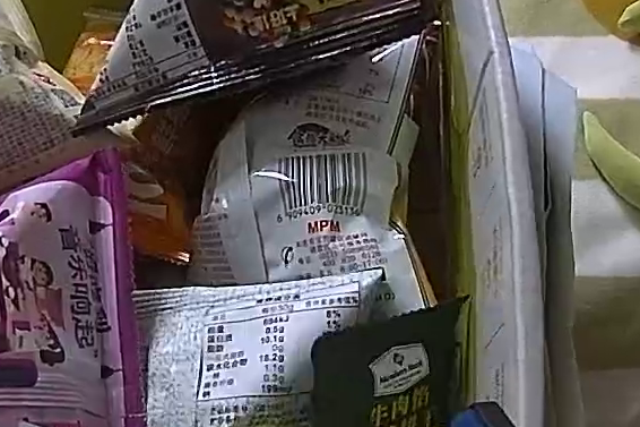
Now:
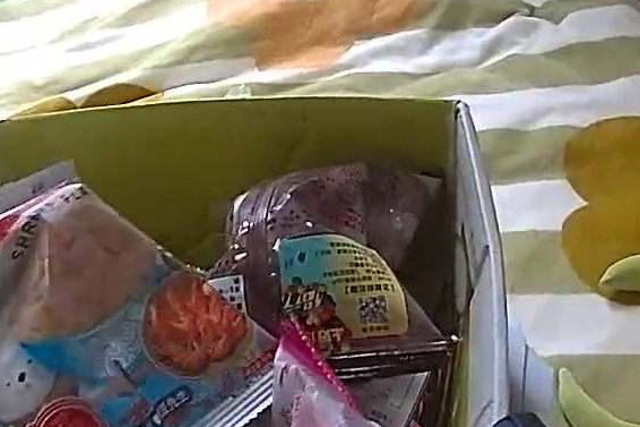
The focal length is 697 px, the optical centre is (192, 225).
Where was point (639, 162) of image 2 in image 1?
out of view
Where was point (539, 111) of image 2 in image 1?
out of view
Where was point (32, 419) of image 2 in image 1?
moved
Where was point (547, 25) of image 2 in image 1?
out of view
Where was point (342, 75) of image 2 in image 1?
out of view
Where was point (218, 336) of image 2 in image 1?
moved
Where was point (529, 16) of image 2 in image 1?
out of view
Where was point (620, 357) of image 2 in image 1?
out of view
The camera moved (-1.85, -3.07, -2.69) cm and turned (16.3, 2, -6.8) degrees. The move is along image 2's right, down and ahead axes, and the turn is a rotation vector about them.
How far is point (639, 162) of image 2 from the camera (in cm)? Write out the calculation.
In image 1: out of view, so can't triangulate
Depth ~ 56.7 cm
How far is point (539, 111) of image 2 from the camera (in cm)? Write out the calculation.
In image 1: out of view, so can't triangulate
Depth ~ 65.6 cm
